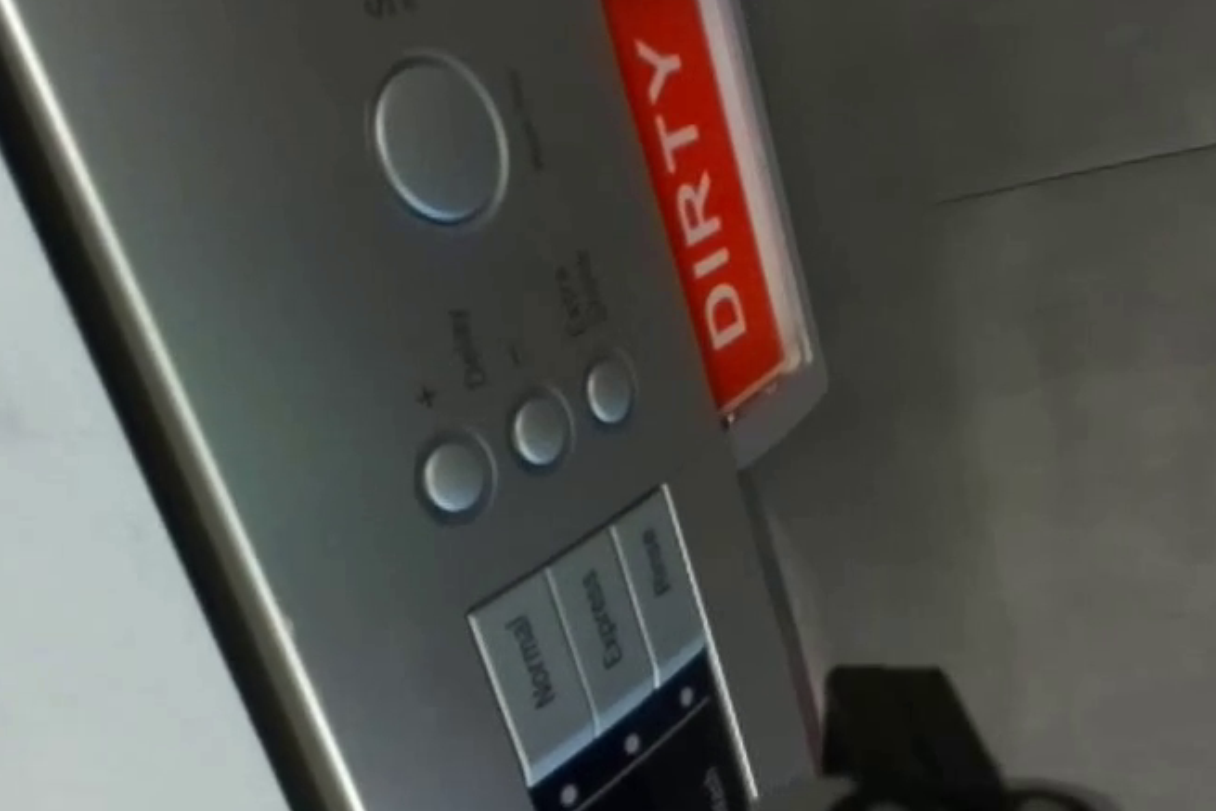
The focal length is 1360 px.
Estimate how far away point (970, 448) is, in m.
0.965
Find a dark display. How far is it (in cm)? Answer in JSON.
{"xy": [661, 769], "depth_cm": 22.2}
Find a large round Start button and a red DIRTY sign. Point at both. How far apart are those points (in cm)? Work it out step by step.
Large round Start button: pixel (440, 140), depth ≈ 18.1 cm
Red DIRTY sign: pixel (704, 186), depth ≈ 24.5 cm
Difference in the image plane ≈ 3.9 cm
Depth difference = 24.5 - 18.1 = 6.4 cm
Straight-line distance = √(difference in the image plane² + depth difference²) = √(3.9² + 6.4²) = 7.5 cm
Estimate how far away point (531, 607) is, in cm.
19.6
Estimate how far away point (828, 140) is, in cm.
89.6
